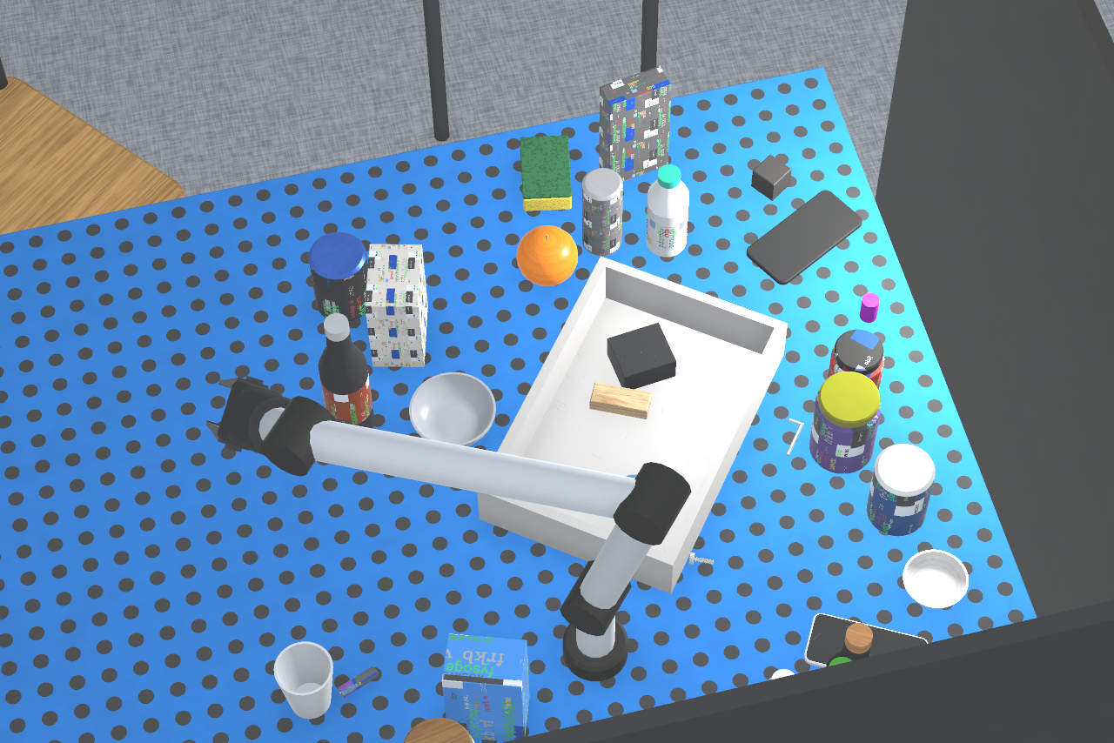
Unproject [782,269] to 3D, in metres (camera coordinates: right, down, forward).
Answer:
(0.299, -0.135, 3.358)

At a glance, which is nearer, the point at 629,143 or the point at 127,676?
the point at 127,676

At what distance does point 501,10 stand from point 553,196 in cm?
147.8

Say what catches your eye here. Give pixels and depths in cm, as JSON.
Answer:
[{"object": "cube", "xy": [771, 177], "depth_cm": 340.1}, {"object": "box", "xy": [641, 357], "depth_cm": 324.8}]

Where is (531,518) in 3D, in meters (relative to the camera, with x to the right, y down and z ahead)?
(-0.032, 0.181, 3.110)

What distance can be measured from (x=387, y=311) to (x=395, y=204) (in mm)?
292

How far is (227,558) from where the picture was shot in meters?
3.146

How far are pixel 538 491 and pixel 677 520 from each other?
0.498m

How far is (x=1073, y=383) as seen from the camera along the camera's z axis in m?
3.134

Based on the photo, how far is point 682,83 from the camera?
15.423 feet

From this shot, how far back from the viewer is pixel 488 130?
4.648 metres

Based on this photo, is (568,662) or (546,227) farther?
(546,227)

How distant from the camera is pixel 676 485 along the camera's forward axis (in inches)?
105.31

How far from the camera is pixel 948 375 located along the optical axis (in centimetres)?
368.7

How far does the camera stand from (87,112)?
467.9cm

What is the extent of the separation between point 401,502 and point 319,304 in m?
0.305

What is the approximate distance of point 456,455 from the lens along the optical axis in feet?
8.942

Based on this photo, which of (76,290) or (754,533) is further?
(76,290)
